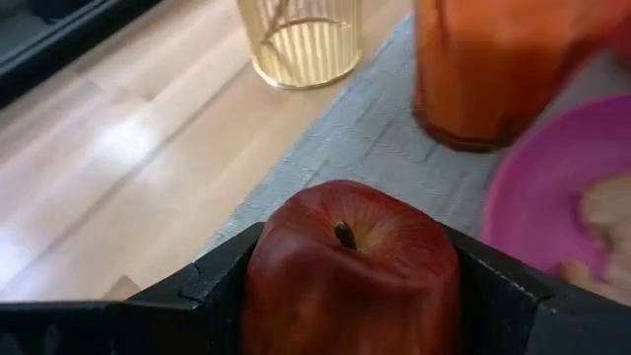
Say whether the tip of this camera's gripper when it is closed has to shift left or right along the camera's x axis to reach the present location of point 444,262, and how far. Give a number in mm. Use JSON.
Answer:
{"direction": "right", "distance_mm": 21}

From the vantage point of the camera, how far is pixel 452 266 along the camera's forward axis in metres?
0.08

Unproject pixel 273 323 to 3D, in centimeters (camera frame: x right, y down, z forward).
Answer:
(-1.0, 3.2, 7.0)

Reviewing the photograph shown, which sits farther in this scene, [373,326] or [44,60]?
[44,60]

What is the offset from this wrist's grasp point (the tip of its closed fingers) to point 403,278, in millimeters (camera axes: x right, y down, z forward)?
(9, 3, -39)

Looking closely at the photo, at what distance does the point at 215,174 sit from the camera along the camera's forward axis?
189 mm

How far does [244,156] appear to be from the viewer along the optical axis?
0.19m

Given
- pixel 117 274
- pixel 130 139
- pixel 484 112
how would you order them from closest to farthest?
pixel 484 112 → pixel 117 274 → pixel 130 139

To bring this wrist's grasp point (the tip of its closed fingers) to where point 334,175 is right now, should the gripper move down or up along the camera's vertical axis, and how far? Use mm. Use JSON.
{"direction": "up", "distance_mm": 22}

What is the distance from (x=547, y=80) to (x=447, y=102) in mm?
38

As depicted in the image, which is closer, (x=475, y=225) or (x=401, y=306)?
(x=401, y=306)

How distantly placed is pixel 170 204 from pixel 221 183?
0.03 metres

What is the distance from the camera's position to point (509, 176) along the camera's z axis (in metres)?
0.15

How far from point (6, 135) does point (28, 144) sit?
0.073ft

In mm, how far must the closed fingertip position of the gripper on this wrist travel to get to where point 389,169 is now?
80

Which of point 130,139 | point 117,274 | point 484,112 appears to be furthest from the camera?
point 130,139

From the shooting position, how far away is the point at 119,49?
264 millimetres

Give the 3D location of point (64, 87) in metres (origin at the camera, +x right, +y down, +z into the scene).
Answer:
(-0.196, -0.072, 0.244)

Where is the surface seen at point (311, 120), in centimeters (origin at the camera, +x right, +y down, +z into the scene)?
(-0.5, -3.8, 20.5)

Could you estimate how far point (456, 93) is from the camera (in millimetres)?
136

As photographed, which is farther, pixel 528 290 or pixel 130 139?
pixel 130 139

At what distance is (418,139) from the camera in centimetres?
18.9

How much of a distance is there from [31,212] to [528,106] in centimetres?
26.7

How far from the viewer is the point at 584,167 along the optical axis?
6.24 inches

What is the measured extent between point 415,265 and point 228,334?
46 millimetres

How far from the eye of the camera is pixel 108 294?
0.509 ft

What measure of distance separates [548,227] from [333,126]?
124mm
